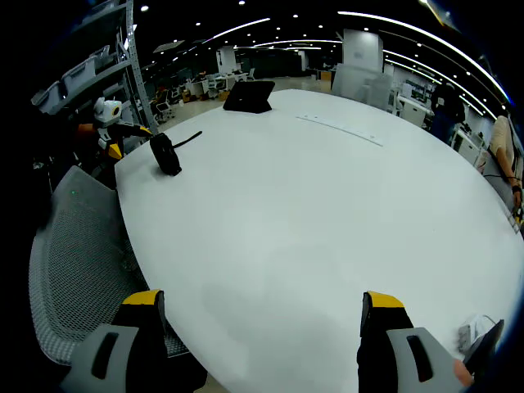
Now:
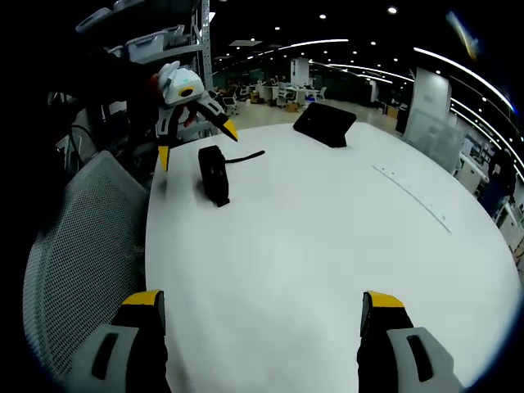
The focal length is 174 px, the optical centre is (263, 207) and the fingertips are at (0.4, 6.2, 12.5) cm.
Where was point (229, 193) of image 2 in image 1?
[180, 164]
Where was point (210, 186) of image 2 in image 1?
[164, 163]
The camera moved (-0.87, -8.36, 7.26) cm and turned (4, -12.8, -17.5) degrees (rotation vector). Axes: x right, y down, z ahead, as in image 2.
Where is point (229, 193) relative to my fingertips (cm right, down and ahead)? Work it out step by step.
Match in image 1: (180, 164)
Lens distortion: too large to triangulate
Depth ~ 32.5 cm
Right of the camera ~ -6.5 cm
Down from the camera ~ -2.6 cm
Offset = (right, down, depth) - fingertips = (-6.5, -2.6, 32.5) - (0.4, 6.2, 12.5) = (-6.9, -8.8, 20.0) cm
Between the fingers? no
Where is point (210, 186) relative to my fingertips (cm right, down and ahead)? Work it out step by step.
Match in image 1: (164, 163)
Lens distortion: too large to triangulate
Depth ~ 31.0 cm
Right of the camera ~ -10.0 cm
Down from the camera ~ -4.0 cm
Offset = (right, down, depth) - fingertips = (-10.0, -4.0, 31.0) - (0.4, 6.2, 12.5) = (-10.4, -10.2, 18.5) cm
Between the fingers? no
